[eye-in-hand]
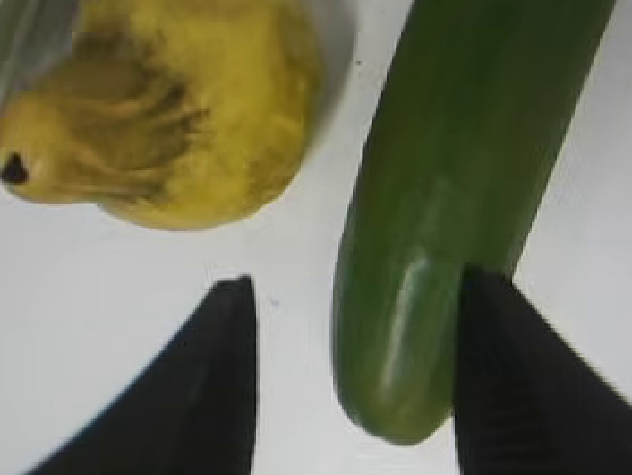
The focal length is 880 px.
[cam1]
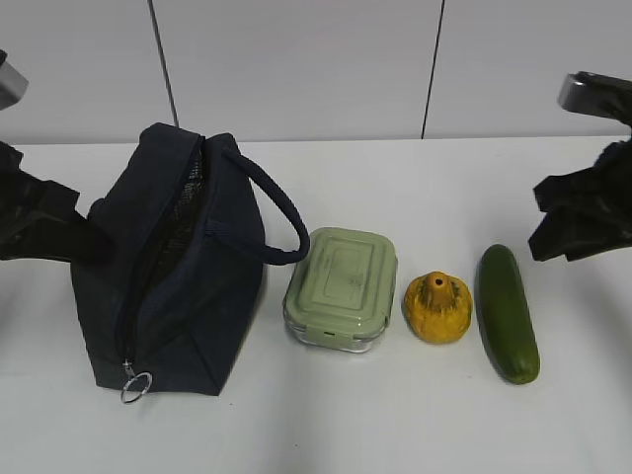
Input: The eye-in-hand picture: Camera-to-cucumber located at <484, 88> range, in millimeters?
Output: 205 mm.
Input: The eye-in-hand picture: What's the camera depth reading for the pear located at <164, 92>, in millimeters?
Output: 198 mm.
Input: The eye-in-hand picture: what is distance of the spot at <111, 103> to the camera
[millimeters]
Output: 192 mm.
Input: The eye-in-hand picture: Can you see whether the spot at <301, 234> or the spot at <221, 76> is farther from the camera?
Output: The spot at <301, 234>.
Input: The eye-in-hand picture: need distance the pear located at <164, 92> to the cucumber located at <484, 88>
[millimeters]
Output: 75 mm.
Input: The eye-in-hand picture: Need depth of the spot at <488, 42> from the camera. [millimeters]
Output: 204 mm.
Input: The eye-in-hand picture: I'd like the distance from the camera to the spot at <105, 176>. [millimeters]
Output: 195 mm.
